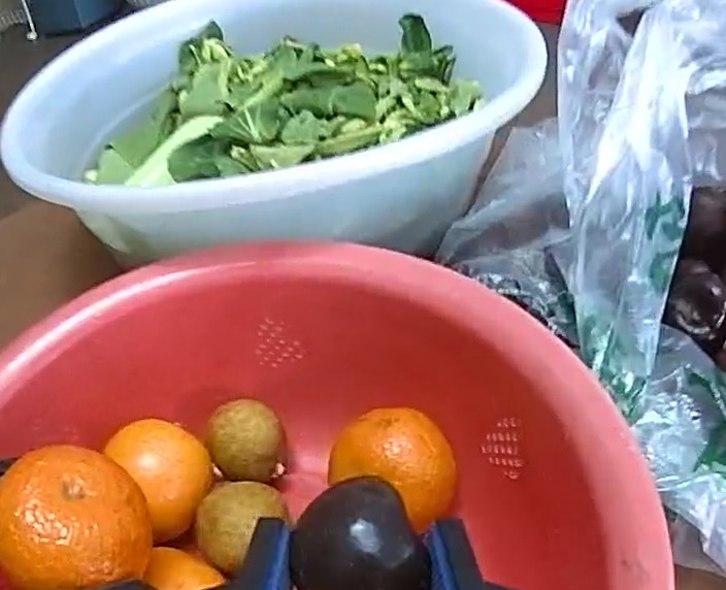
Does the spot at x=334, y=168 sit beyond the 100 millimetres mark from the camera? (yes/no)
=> Yes
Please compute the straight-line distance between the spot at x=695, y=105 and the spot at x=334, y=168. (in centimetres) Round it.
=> 11 centimetres
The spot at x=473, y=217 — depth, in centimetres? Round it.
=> 22 centimetres
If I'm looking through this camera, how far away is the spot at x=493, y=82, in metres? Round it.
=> 0.27 metres
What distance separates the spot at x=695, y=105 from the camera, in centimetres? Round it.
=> 17 centimetres
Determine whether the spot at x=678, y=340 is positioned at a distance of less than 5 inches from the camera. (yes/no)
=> No
